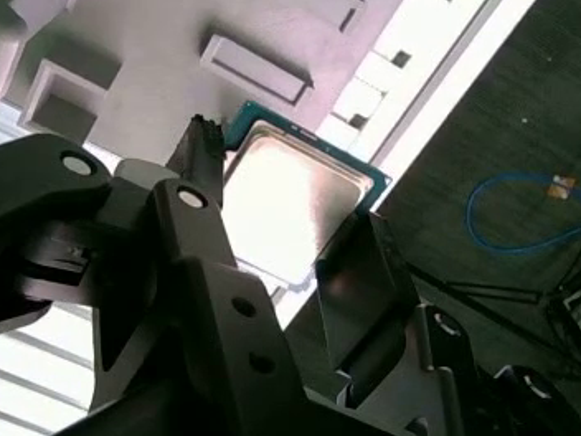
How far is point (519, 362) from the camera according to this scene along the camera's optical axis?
61.70 inches

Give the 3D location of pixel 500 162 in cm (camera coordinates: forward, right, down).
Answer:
(135.2, 41.9, -11.0)

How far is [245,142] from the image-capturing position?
15.4cm

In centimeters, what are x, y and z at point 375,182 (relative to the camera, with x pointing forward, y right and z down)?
(16.0, 2.0, -0.8)

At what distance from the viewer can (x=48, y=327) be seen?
0.427 meters

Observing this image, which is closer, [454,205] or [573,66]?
[573,66]

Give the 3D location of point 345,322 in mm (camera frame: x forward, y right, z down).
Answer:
(148, 12, 24)

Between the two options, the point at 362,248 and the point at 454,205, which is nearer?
the point at 362,248

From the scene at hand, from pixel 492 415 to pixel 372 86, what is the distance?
277 mm

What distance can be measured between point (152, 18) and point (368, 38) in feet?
0.359

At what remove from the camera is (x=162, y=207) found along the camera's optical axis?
0.357 ft

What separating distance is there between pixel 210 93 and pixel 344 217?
0.202 meters

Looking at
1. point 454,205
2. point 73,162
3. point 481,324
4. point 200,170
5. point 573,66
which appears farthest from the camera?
point 481,324

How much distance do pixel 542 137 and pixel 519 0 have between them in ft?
3.474

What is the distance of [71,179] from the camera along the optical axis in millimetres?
104

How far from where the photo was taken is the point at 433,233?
1428mm

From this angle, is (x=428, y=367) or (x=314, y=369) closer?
(x=428, y=367)

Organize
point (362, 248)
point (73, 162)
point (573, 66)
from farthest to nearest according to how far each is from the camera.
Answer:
1. point (573, 66)
2. point (362, 248)
3. point (73, 162)

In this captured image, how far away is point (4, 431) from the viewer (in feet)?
1.546

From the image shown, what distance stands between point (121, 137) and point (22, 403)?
231 millimetres

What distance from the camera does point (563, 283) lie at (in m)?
1.382

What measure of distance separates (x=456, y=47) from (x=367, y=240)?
0.225 m

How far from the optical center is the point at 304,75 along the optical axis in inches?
13.57
